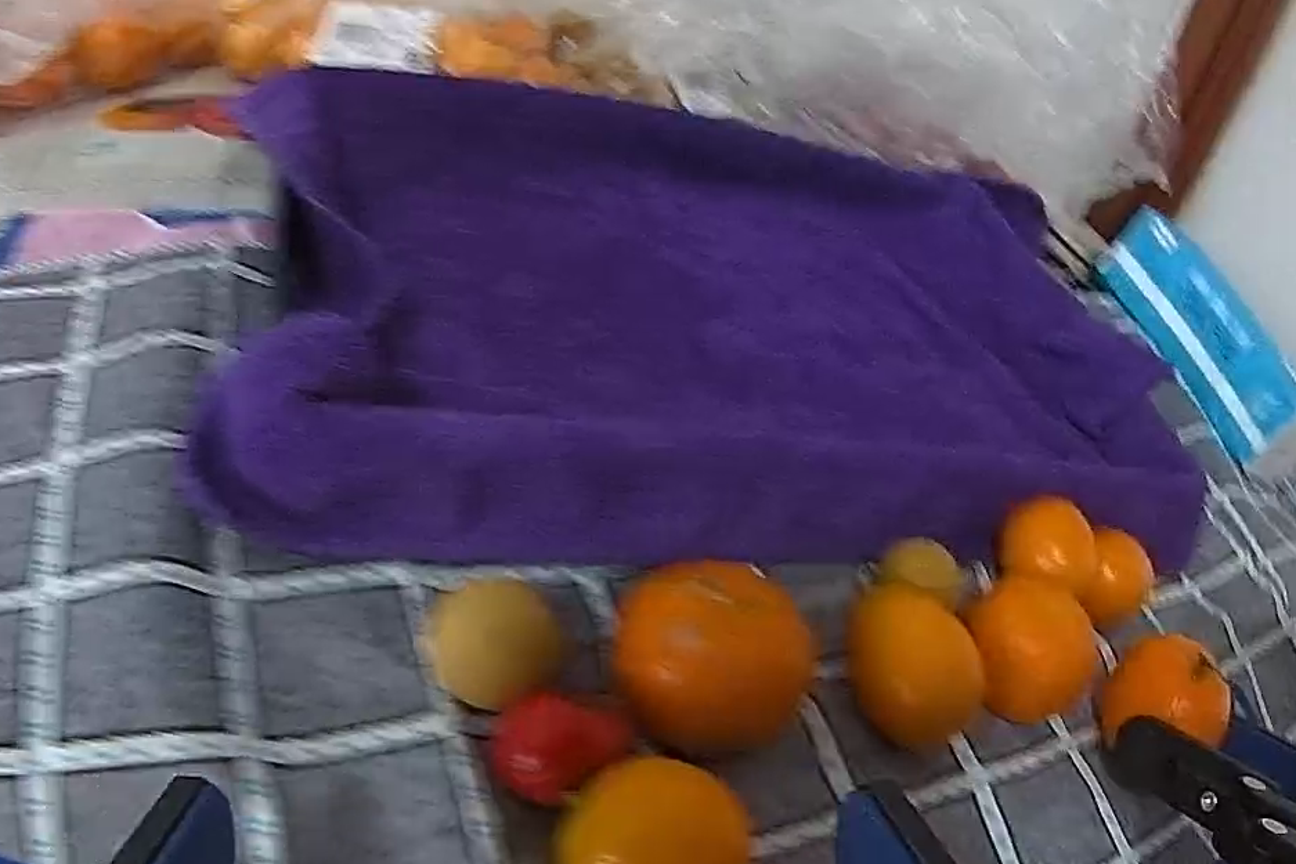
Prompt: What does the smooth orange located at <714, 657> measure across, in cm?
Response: Around 4.2 cm, I'd say.

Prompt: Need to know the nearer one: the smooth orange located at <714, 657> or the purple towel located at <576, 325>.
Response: The smooth orange is closer.

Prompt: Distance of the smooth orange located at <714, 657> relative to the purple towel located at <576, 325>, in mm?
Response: It comes to 131 mm.

